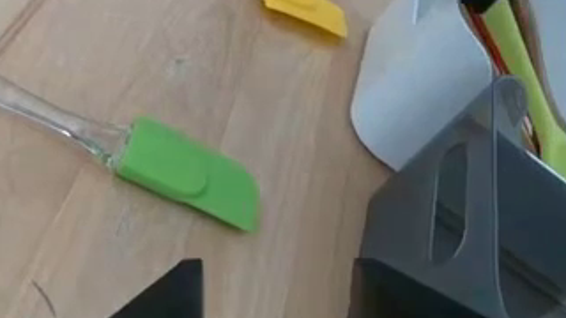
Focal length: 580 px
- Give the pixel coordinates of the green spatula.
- (191, 177)
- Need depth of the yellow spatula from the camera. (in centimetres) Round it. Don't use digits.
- Thirty-four centimetres.
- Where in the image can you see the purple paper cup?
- Not in this picture.
